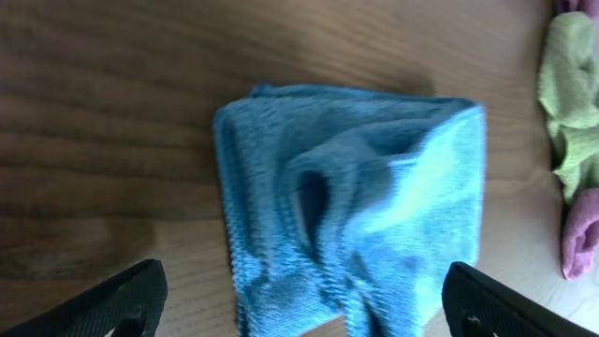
> how about point (61, 86), is it farther than 4 cm from the camera
Yes or no?
yes
> Can you estimate how far point (69, 111) is from point (143, 31)? Tell me briefly.
Going straight from point (143, 31) to point (69, 111) covers 3.7 cm.
> Give the depth of point (266, 132) relative to the camera. Tell me briefly.
The camera is separated from point (266, 132) by 11.8 cm.
> How far does point (69, 111) lie from the point of view of this shot? Tell me briefly.
The camera is separated from point (69, 111) by 9.4 cm.
> Point (328, 182) to point (422, 152), how far? Tell me briefly.
The direct distance between point (328, 182) and point (422, 152) works out to 4.8 cm.
> Tell me the distance from the viewpoint to point (51, 301). Tell me briefly.
The estimated depth of point (51, 301) from the camera is 9.2 cm.
> Please report the distance between the lens and point (143, 31). Tell me briefly.
Measured from the camera, point (143, 31) is 10.6 cm away.
